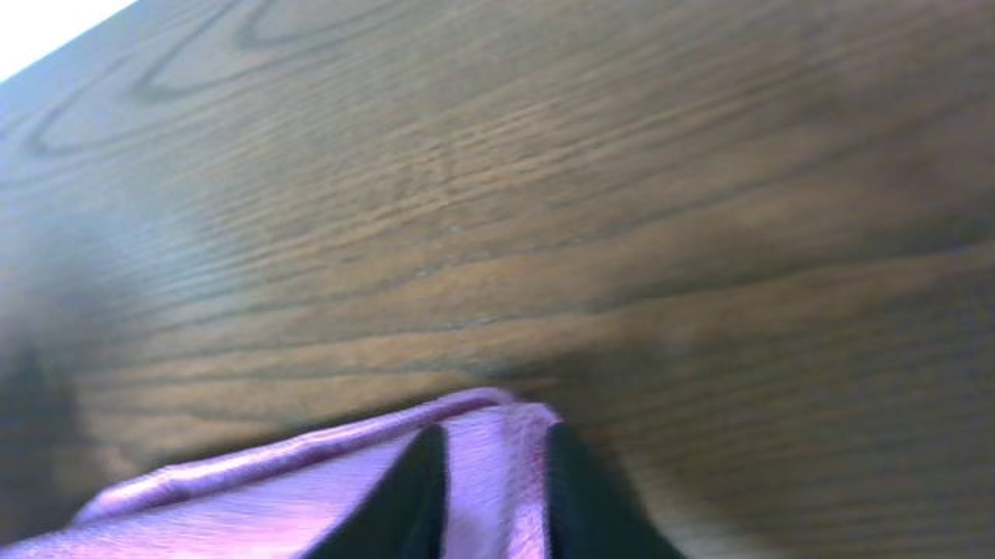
1. Relative to the gripper, where exactly is the purple cloth at (251, 503): left/right, above/below, ahead/behind? Answer in a sentence.
It's 8.4 centimetres left, 7.3 centimetres down and 5.3 centimetres forward.
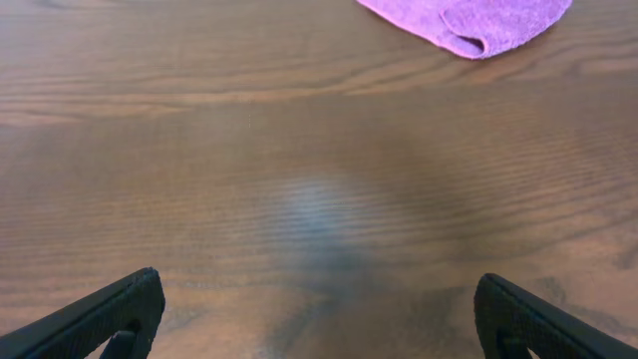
2. Relative to the gripper, where exactly is the purple cloth at (477, 28): left/right, above/below, ahead/behind? Answer in a sentence.
It's 16.0 centimetres right, 7.4 centimetres up and 28.6 centimetres forward.
